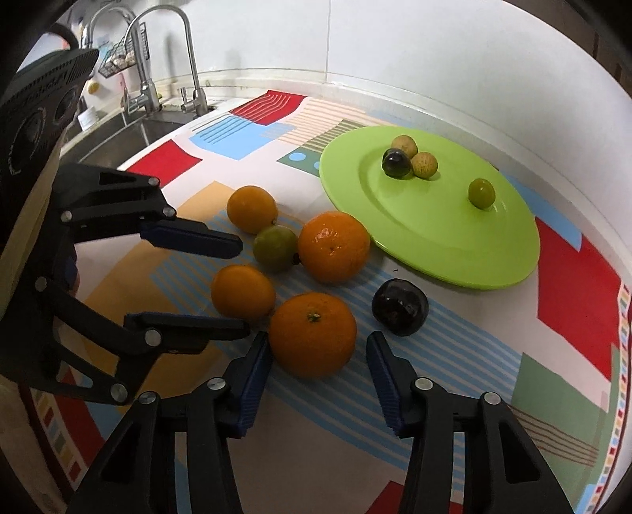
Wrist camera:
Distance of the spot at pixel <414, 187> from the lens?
20.2 centimetres
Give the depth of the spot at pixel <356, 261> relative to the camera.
12.7 centimetres
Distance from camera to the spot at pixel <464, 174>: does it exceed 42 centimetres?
Nope
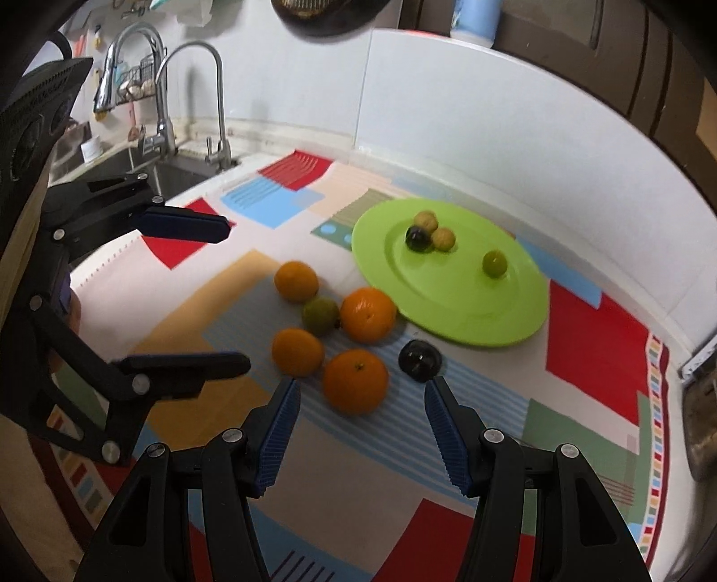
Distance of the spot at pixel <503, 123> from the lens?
25.4 centimetres
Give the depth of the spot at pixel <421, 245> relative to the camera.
27.2 centimetres
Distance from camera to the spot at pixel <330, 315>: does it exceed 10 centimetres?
Yep
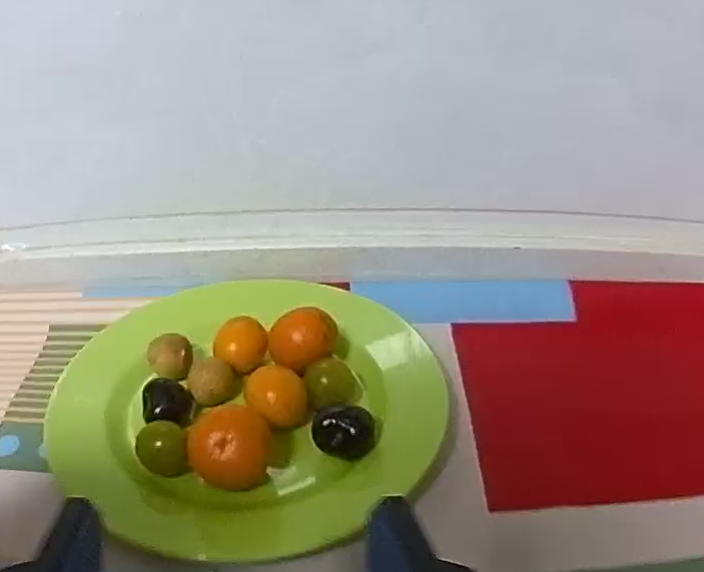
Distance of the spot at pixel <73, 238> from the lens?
42.2 centimetres
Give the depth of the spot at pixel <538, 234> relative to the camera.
42.7 centimetres
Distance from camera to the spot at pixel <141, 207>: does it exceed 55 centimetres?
Nope
